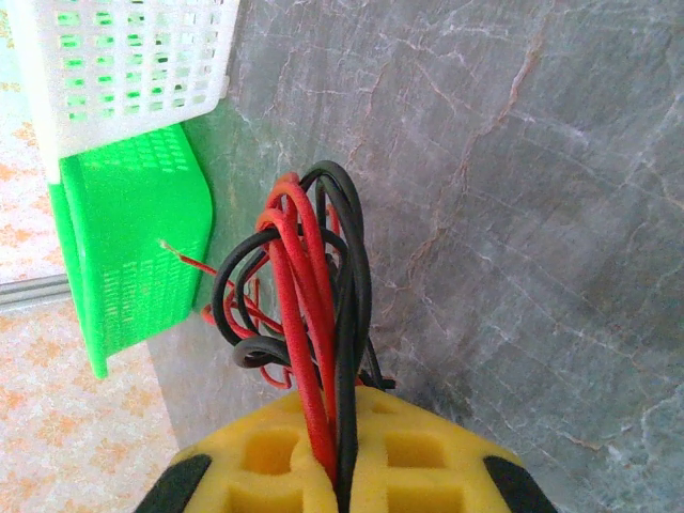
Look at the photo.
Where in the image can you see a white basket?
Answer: (128, 64)
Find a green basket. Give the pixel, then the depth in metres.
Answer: (128, 257), 0.28m
